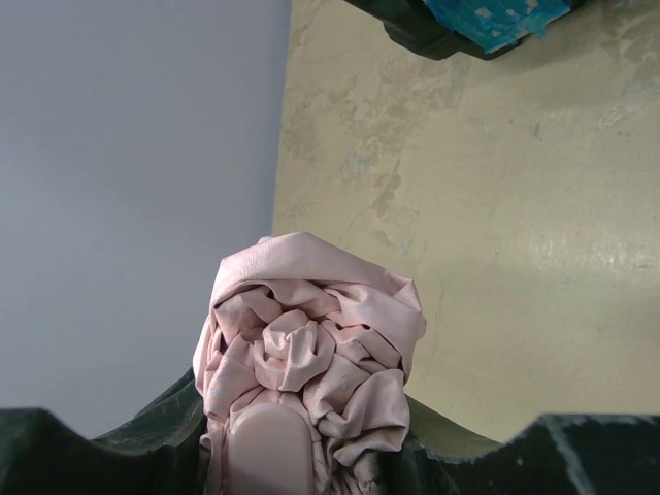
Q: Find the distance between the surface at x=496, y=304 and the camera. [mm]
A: around 436 mm
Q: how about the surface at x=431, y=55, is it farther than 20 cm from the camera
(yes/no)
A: yes
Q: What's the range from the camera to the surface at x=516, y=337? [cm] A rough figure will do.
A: around 42 cm
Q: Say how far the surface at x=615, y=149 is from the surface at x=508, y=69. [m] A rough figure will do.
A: around 0.13 m
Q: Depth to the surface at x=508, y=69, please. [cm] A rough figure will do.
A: around 44 cm
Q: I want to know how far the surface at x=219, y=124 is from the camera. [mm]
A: around 744 mm
